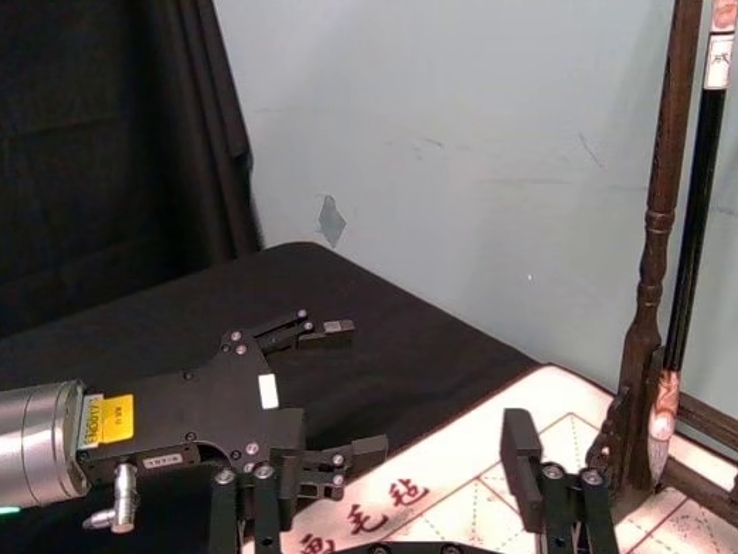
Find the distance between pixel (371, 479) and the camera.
403 millimetres.
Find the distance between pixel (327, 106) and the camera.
666 millimetres.
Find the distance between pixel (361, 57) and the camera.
579 millimetres.
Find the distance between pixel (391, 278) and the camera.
667 millimetres.
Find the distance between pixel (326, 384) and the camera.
510 millimetres.
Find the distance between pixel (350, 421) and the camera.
461 millimetres.
